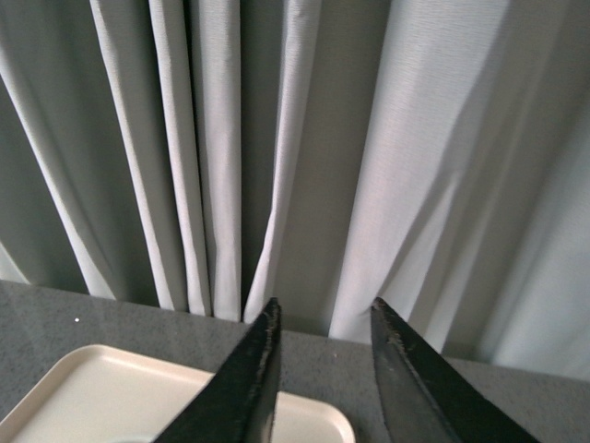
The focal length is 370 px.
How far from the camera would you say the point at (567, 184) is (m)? 0.300 m
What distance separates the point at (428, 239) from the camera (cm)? 31.2 cm
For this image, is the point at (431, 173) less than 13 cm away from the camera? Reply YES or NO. NO
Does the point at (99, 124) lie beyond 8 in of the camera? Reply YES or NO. YES
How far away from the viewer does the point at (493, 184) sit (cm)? 29.4 cm
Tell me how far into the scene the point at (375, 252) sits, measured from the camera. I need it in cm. 33.7 cm
